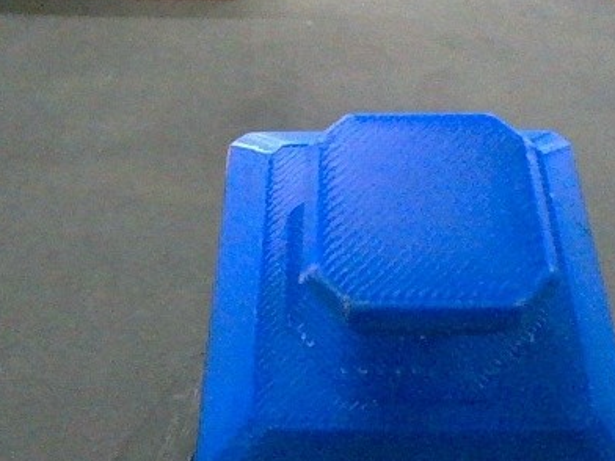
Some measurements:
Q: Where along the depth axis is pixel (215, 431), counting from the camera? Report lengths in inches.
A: around 2.7 inches
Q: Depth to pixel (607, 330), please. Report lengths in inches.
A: around 2.6 inches
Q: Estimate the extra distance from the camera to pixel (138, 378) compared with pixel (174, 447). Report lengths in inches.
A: around 12.2 inches
